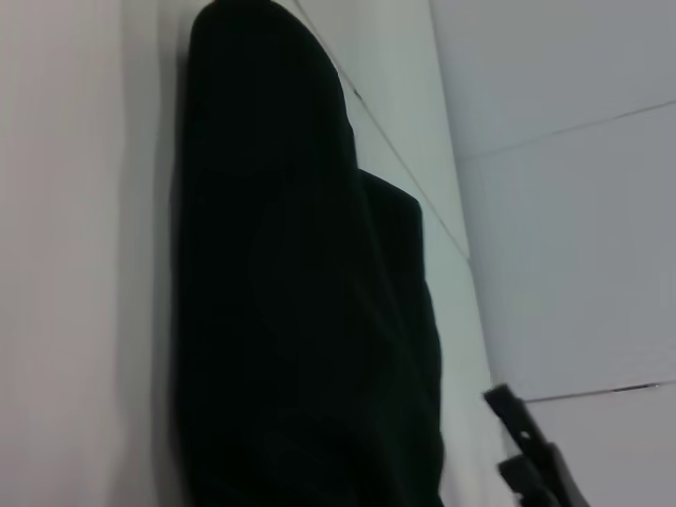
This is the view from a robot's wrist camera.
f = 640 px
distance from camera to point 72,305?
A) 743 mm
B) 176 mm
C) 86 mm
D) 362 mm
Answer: B
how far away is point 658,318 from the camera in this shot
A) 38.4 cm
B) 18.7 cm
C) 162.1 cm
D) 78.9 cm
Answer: D
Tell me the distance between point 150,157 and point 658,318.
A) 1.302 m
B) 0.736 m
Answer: B
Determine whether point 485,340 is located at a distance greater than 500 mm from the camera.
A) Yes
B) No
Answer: A
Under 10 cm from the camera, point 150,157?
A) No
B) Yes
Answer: A
